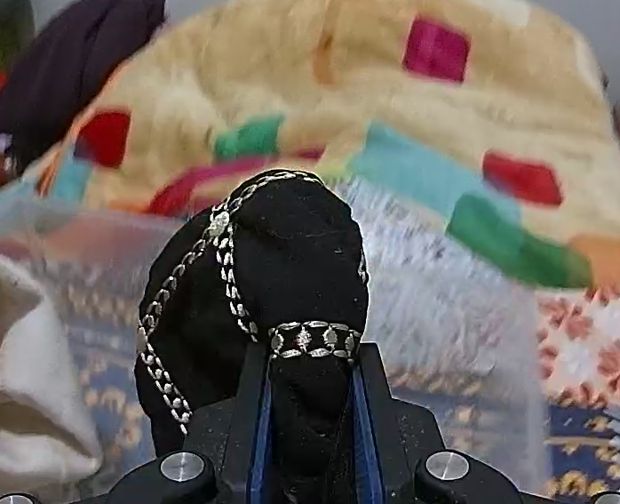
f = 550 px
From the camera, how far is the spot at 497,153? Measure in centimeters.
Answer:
~57.5 centimeters.
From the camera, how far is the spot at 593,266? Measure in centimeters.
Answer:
~40.6 centimeters.
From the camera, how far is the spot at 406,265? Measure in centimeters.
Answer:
~31.7 centimeters.
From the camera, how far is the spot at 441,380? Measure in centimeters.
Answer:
~26.7 centimeters.
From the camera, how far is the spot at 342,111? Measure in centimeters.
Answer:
~57.7 centimeters.
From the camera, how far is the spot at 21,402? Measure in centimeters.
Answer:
~16.0 centimeters.
